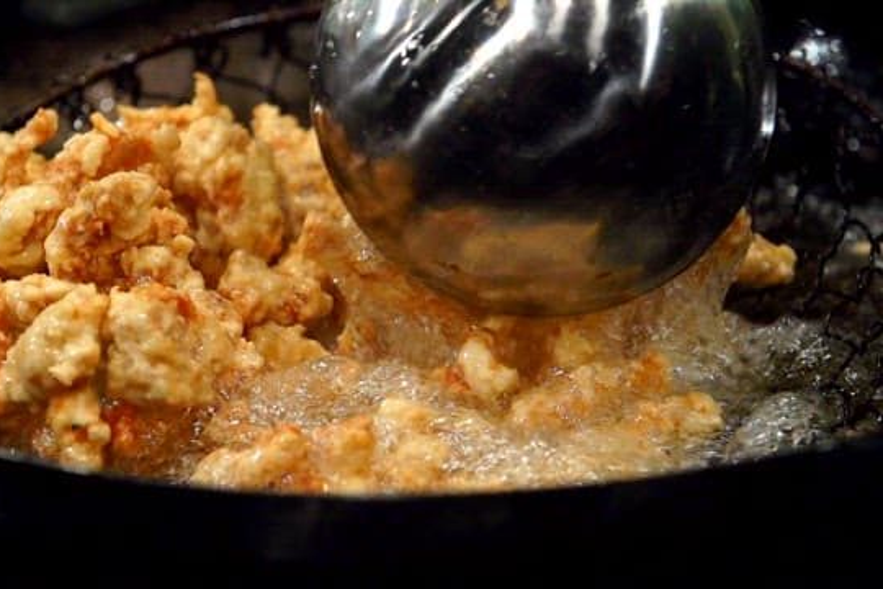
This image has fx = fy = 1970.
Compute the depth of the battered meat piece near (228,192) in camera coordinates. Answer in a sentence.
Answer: The distance between the lens and the battered meat piece near (228,192) is 70.4cm.
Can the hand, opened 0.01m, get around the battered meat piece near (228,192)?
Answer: No.
